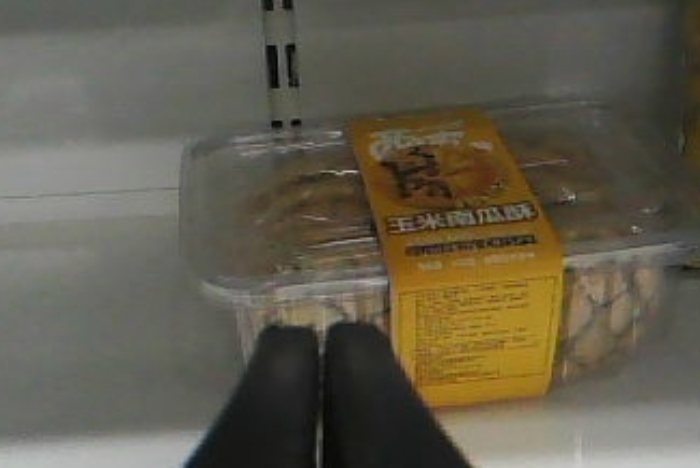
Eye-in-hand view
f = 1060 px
Prompt: The yellow label near (438, 246) width? Tell me briefly.
Response: The yellow label near (438, 246): about 73 mm.

Prompt: What's the end-to-end length of the yellow label near (438, 246)? Tell me briefly.
Response: Looks like 149 mm.

Prompt: Report the depth value at the yellow label near (438, 246). Tell me briefly.
Response: I'd estimate 442 mm.

